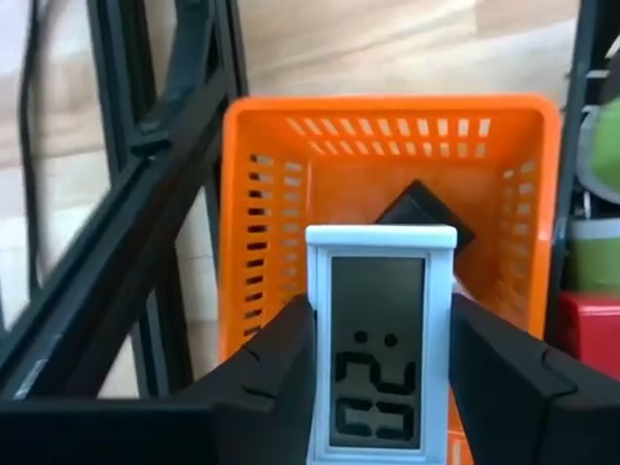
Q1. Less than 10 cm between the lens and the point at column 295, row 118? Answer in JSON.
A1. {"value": false}

